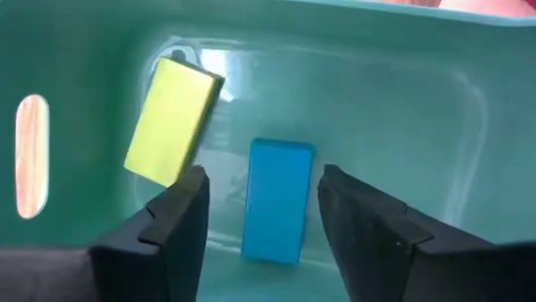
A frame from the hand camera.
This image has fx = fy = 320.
To be in line with the teal tray located at (403, 84), the fingertips should slide seventy-three millimetres right.
Aiming the end effector at the teal tray located at (403, 84) requires, in the camera image, a move up.
The fingertips would come level with the teal tray located at (403, 84) after a forward move of fifty-seven millimetres.
The lateral correction needed for the blue block located at (280, 173) is to the right.
